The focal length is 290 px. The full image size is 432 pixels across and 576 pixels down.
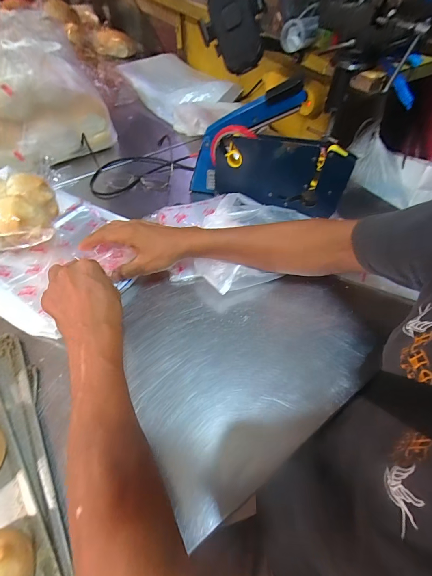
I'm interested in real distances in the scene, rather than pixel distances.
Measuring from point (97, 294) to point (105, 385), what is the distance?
106 millimetres

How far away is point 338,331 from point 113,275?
0.331m

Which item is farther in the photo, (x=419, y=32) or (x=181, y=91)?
(x=181, y=91)

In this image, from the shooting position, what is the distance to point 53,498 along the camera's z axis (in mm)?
281

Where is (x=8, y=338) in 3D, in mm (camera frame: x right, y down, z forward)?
(-268, 65, 378)

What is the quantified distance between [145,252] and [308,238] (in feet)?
0.736

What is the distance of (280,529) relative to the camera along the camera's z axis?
408mm

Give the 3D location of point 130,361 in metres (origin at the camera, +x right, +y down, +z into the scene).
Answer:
(-0.111, 0.095, 0.379)

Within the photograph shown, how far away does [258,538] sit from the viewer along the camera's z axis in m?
0.422

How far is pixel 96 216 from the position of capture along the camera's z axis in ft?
1.651

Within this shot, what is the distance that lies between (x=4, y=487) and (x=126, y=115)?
0.836 meters

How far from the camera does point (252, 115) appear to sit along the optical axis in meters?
0.471

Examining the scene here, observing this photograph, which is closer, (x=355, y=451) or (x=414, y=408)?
(x=414, y=408)

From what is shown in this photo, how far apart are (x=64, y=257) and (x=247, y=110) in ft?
1.214

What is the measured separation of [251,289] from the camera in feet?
1.472

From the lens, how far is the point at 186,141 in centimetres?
70.1

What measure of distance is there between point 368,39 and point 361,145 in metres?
0.212

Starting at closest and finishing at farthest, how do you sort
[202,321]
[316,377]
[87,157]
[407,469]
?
[407,469] < [316,377] < [202,321] < [87,157]

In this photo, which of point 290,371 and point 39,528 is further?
point 290,371

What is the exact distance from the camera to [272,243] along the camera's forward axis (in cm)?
40.7

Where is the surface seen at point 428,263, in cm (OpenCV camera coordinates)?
(20.0, -2.3, 27.5)

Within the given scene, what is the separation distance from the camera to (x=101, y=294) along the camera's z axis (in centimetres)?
33.3

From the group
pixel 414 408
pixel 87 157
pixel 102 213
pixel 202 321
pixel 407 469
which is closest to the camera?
pixel 407 469
